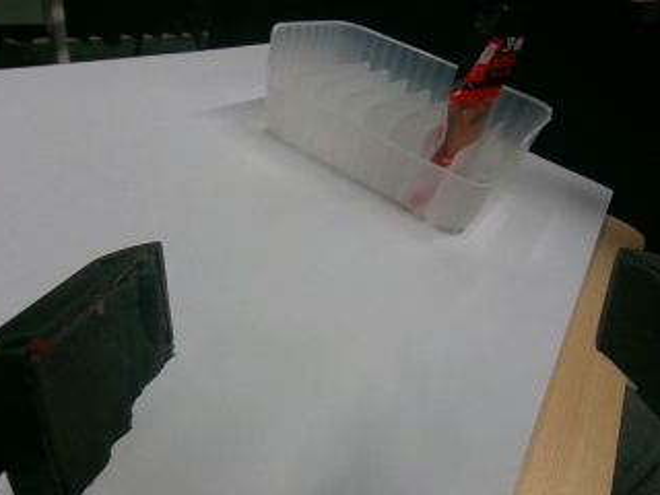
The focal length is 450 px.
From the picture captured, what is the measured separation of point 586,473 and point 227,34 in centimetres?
158.1

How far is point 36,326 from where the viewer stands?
6.2 centimetres

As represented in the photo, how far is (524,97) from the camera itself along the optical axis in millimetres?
397

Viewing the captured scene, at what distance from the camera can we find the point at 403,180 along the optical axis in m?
0.356

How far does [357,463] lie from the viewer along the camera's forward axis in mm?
193

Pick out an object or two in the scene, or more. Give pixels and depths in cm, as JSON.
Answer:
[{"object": "red packet", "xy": [471, 102], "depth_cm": 34.0}]

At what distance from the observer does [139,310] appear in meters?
0.079

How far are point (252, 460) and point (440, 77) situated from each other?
38.3 cm

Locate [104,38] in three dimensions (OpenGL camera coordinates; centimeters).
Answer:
(-106.2, 98.6, -210.8)

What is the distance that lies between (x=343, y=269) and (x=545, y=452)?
0.511 feet

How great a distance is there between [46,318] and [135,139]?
0.332m

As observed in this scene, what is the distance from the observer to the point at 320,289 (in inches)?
10.75

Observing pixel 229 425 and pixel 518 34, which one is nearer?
pixel 229 425

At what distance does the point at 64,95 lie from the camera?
0.387 meters

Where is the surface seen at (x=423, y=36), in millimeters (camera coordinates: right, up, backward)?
(218, 491, -1026)

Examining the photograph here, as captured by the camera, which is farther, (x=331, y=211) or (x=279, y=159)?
(x=279, y=159)

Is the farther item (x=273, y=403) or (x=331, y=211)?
(x=331, y=211)

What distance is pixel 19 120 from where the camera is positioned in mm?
340
